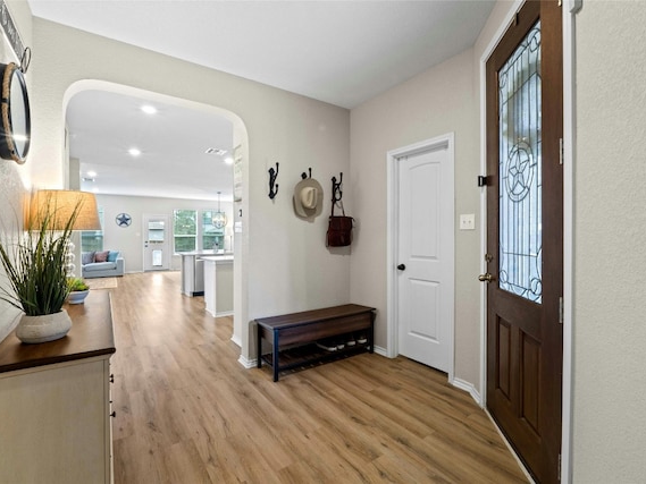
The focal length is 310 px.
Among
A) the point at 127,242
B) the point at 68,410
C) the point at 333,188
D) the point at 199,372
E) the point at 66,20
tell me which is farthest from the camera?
the point at 127,242

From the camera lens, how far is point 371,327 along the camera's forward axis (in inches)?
128

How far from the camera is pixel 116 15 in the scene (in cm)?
198

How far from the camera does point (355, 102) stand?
340 centimetres

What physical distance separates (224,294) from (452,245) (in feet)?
11.3

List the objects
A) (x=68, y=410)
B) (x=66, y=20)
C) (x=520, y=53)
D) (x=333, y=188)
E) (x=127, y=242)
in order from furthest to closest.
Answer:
(x=127, y=242)
(x=333, y=188)
(x=66, y=20)
(x=520, y=53)
(x=68, y=410)

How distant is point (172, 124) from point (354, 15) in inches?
107

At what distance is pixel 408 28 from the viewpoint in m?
2.19

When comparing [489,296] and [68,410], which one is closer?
[68,410]

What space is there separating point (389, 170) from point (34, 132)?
276 centimetres

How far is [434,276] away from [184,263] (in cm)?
528

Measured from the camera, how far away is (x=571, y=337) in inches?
46.1

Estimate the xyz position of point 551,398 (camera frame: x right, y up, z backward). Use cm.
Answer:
(97, -67, -132)

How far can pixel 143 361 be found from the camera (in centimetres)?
298

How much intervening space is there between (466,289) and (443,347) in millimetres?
660

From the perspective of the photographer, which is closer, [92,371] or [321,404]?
[92,371]

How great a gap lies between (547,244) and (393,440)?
1.39 meters

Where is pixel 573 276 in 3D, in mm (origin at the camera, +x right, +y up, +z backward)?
(938, -127, -1164)

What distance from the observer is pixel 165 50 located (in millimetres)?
2374

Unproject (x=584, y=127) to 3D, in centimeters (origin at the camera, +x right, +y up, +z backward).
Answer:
(92, 40, -110)

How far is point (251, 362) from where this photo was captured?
2869 millimetres

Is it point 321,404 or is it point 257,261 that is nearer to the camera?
point 321,404

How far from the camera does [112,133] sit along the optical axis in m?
4.10
